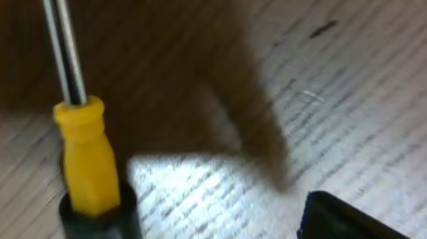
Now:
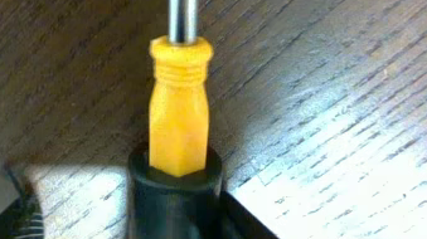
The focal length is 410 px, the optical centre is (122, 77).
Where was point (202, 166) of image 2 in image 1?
[117, 204]
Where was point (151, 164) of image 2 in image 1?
[74, 209]
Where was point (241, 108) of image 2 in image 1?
[152, 153]
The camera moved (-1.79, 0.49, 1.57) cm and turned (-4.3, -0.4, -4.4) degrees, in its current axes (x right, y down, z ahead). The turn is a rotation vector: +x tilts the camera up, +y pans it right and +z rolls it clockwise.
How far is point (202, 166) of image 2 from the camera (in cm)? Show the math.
Same point in image 1: (117, 204)
Lens distortion: small
Without the rotation = (117, 204) rotated by (4.3, 0.4, 4.4) degrees = (112, 170)
Parallax in x = 112 − 202 = -90 px
Pixels from centre = 112 − 122 = -10 px
Depth = (focal length × move right − pixels from centre × move ahead) ÷ parallax = (410 × (-1.79) − (-10) × 1.57) ÷ (-90) = (-733.9 − (-15.7)) ÷ (-90) = -718.2 ÷ (-90) = 8.0 cm
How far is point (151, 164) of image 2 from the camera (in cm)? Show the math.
Same point in image 1: (74, 209)
Lens distortion: small
Without the rotation = (74, 209) rotated by (4.3, 0.4, 4.4) degrees = (69, 172)
Parallax in x = 69 − 151 = -82 px
Pixels from centre = 69 − 122 = -53 px
Depth = (focal length × move right − pixels from centre × move ahead) ÷ parallax = (410 × (-1.79) − (-53) × 1.57) ÷ (-82) = (-733.9 − (-83.21)) ÷ (-82) = -650.69 ÷ (-82) = 7.9 cm
